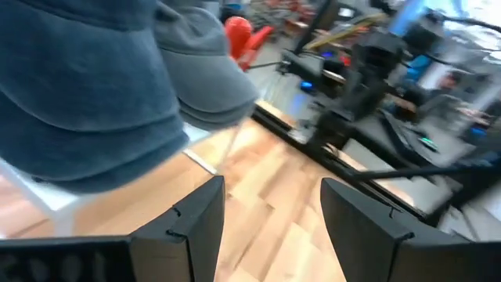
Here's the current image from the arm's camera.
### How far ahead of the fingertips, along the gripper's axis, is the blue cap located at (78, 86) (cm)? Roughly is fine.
10cm

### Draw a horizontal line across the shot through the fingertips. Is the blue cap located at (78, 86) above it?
yes

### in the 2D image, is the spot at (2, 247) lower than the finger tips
yes

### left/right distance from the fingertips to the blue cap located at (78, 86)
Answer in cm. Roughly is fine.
15cm to the left

